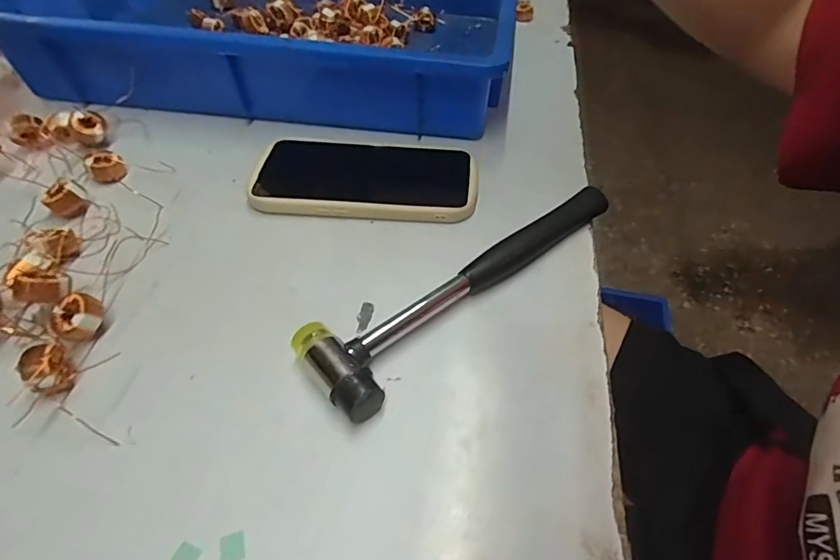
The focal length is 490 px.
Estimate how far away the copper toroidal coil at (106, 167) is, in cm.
37.5
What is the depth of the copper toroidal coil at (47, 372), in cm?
25.2
